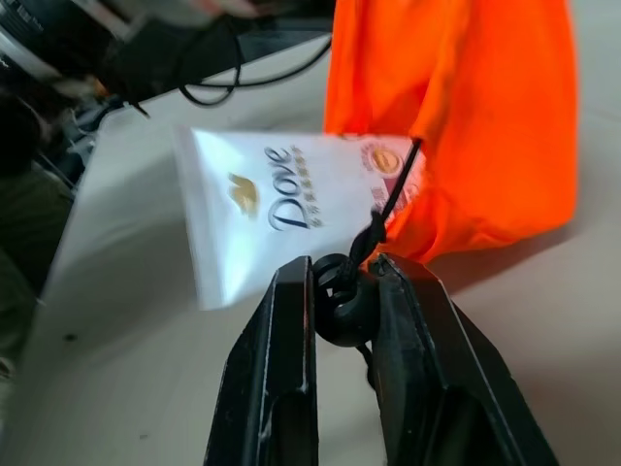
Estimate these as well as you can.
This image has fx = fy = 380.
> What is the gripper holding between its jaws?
A black cord stopper on a drawstring
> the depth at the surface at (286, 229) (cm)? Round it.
12 cm or so.
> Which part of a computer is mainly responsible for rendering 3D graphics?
The GPU
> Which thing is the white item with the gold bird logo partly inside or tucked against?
It is partly inside or tucked against the orange fabric bag.
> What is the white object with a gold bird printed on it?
A Dove tube
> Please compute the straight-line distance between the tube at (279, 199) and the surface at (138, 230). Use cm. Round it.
Estimated: 22 cm.
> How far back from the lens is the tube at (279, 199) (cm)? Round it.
Its depth is about 13 cm.
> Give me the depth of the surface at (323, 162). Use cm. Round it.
I'd estimate 14 cm.
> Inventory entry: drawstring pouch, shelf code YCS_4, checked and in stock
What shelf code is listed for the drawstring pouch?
The shelf code listed is YCS_4.
